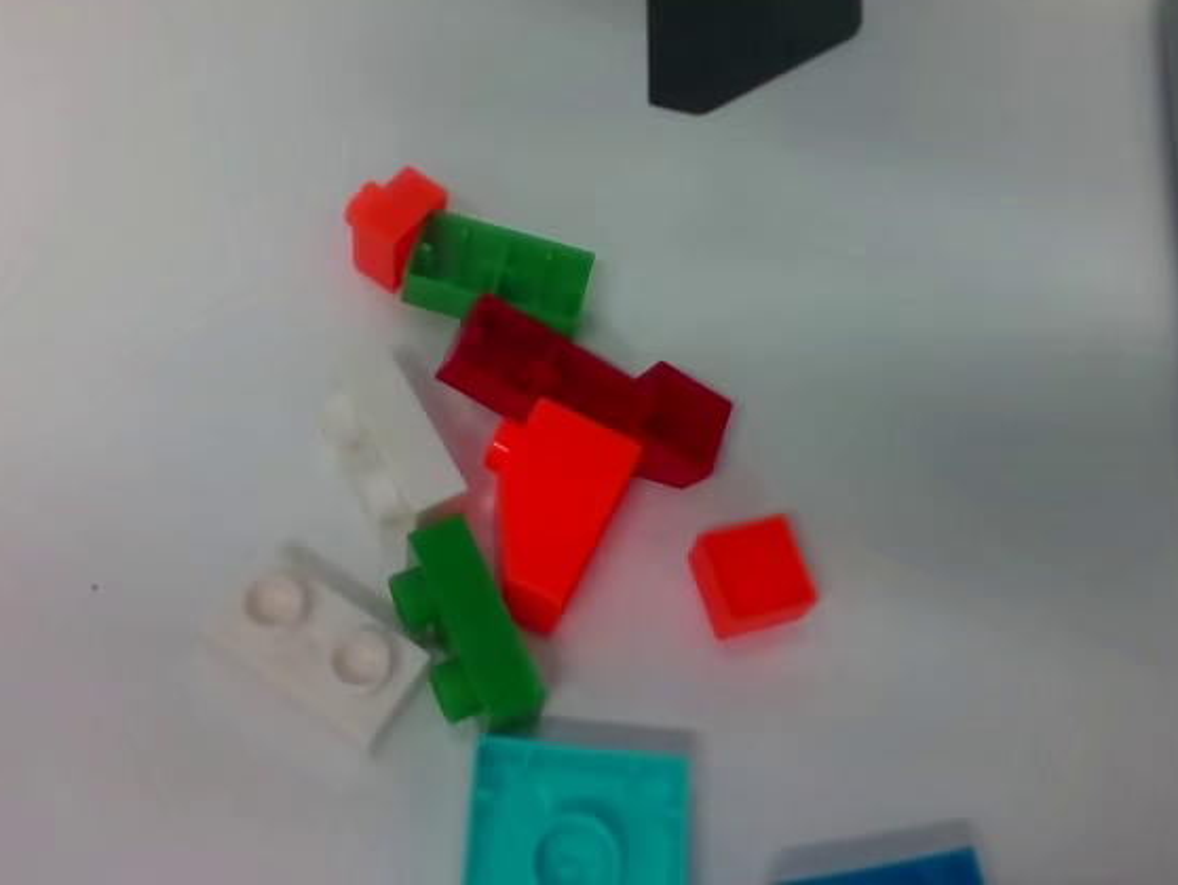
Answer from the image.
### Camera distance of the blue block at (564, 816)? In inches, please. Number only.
7

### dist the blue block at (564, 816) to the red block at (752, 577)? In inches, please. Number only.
2

